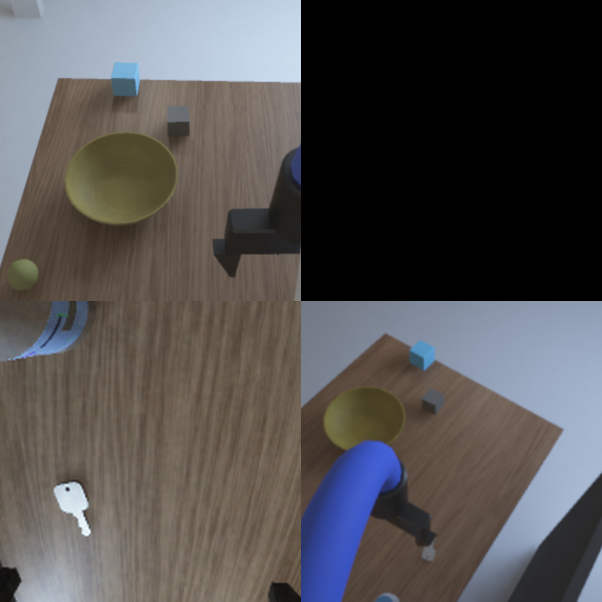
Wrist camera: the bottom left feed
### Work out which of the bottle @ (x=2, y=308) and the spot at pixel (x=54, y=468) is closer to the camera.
The bottle @ (x=2, y=308).

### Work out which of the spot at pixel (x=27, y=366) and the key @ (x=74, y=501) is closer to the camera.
The spot at pixel (x=27, y=366).

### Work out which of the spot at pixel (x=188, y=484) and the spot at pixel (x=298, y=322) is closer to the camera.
The spot at pixel (x=298, y=322).

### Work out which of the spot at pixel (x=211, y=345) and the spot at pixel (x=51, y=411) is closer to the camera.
The spot at pixel (x=211, y=345).

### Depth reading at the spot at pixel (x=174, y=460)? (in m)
0.197 m.

